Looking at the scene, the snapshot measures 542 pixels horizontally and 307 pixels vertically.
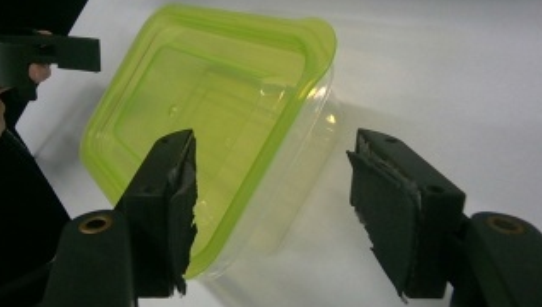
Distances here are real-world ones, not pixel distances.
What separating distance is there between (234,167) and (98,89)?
0.741 ft

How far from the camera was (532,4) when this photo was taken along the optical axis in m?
0.147

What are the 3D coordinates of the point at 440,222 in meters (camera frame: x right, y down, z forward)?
(0.032, 0.013, 0.074)

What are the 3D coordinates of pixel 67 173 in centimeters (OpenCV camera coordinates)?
(-18.9, 1.8, 33.0)

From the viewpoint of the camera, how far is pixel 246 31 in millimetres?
168

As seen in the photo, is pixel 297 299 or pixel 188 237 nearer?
pixel 188 237

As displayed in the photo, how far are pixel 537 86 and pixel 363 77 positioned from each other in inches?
2.66

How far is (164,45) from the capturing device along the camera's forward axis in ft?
0.710

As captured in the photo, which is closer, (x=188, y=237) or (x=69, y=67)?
(x=188, y=237)

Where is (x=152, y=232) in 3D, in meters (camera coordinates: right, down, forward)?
(-0.023, 0.016, 0.072)

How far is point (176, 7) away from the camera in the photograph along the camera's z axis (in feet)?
0.690

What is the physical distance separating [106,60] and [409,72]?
0.311 m

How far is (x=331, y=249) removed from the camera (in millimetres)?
162

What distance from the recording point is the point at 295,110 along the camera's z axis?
133 mm

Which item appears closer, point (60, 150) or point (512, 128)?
point (512, 128)

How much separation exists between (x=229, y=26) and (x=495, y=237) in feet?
0.477

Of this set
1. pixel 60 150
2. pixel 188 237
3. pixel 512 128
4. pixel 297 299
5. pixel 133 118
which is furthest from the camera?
pixel 60 150

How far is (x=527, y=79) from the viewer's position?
14.0 cm

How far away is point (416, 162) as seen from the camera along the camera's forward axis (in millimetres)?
85

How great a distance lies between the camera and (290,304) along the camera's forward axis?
0.165m

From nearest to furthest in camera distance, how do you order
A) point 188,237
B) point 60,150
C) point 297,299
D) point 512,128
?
point 188,237 < point 512,128 < point 297,299 < point 60,150

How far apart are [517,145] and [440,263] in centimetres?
8.2

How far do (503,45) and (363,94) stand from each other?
0.187ft
